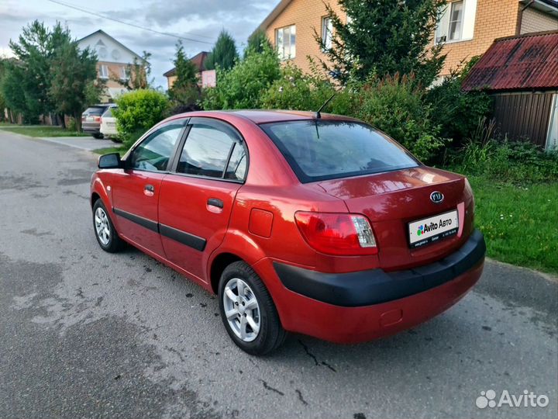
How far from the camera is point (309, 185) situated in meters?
2.56

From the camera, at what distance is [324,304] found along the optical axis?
2305mm

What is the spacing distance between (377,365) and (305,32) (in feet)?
66.1

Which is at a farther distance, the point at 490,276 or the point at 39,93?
the point at 39,93

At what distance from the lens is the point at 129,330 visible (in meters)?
3.21

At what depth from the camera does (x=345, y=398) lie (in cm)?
246

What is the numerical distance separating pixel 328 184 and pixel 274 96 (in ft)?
21.4

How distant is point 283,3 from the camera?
20.9 metres

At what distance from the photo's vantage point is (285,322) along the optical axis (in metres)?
2.56

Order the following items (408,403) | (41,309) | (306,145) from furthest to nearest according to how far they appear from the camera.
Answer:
(41,309)
(306,145)
(408,403)

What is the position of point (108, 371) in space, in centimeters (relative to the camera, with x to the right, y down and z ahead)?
(-111, 106, 272)

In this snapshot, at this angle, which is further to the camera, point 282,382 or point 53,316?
point 53,316

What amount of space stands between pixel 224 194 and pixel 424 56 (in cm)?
898

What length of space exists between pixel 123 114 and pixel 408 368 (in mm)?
13312

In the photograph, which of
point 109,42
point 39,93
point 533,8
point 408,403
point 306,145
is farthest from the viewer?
point 109,42

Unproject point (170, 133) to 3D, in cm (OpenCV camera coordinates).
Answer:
(-100, -70, 383)

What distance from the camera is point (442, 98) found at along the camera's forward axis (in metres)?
8.82

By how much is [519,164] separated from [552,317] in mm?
6167

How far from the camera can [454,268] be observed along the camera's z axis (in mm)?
2646

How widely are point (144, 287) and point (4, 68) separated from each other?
118 feet

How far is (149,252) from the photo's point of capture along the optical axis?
404cm

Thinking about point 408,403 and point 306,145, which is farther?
point 306,145

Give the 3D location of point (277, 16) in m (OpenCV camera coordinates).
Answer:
(-0.06, -10.15, 21.94)
